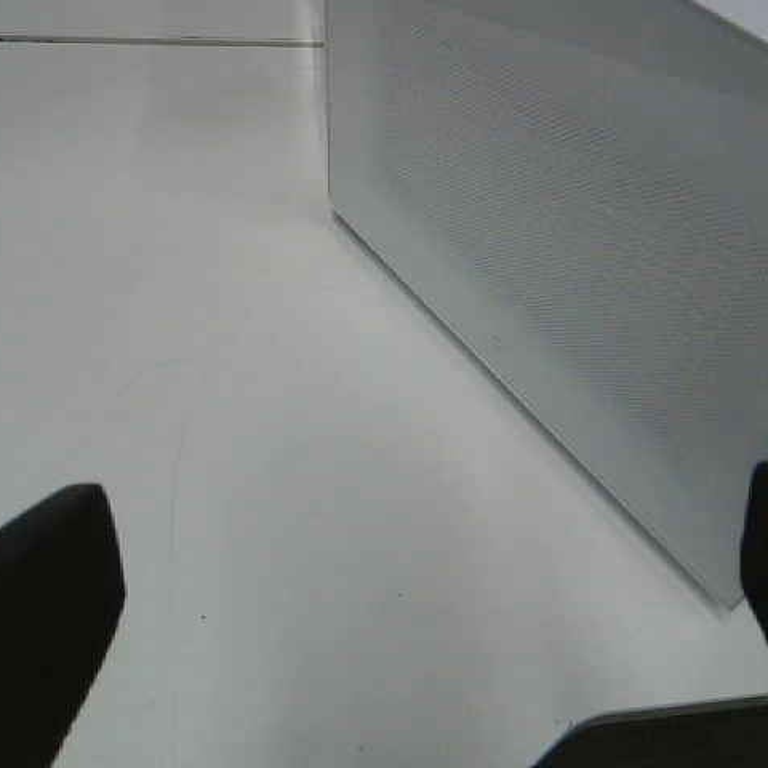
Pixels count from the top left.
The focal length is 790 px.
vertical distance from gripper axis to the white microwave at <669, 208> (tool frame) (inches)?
up 0.7

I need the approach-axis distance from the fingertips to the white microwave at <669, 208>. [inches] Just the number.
7.4

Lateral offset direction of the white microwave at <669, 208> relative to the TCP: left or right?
right

